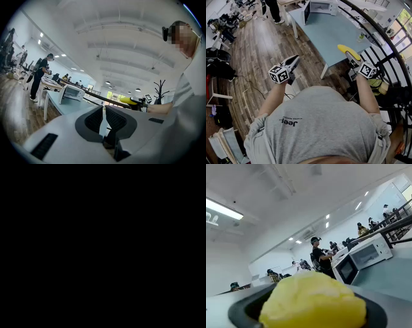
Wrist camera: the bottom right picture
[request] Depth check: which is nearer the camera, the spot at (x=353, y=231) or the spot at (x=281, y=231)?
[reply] The spot at (x=281, y=231)
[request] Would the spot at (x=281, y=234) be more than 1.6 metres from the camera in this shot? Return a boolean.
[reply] True
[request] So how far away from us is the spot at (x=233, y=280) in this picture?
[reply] Approx. 2.24 metres
